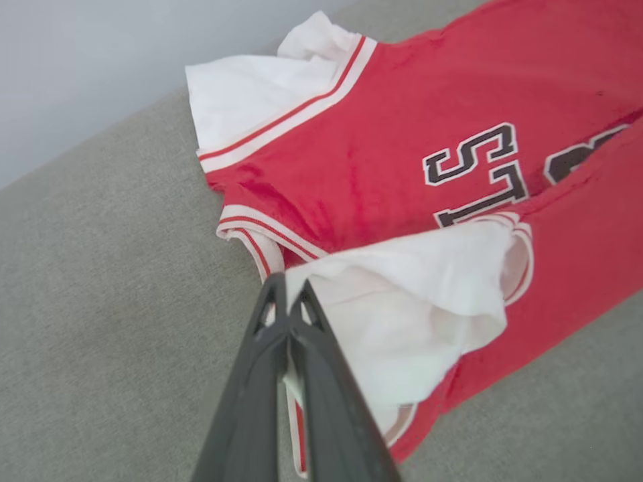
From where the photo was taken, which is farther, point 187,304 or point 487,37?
point 487,37

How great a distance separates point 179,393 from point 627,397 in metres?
0.271

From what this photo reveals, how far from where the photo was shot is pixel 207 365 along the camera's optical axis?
0.204 metres

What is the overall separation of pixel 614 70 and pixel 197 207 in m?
0.344

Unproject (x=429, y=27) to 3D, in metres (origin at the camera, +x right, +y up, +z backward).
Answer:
(0.097, 0.192, -0.295)

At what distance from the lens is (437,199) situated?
0.235 metres

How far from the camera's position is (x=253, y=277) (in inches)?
8.64

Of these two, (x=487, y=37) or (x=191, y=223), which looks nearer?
(x=191, y=223)

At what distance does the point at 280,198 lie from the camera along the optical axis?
9.24 inches

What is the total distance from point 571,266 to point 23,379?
0.376 meters

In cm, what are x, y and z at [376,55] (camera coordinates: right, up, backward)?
(4.5, 15.3, -27.0)

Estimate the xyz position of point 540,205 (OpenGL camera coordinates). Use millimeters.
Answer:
(142, 23, -223)

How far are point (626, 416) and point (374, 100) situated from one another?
0.859 feet

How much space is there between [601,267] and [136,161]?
1.135 feet

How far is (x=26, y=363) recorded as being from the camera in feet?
0.687

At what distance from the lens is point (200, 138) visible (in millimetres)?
250

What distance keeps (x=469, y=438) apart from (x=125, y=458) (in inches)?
8.06

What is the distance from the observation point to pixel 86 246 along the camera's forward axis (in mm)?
235

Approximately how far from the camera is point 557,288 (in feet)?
0.709

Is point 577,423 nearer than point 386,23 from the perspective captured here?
Yes

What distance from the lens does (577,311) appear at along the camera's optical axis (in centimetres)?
21.4
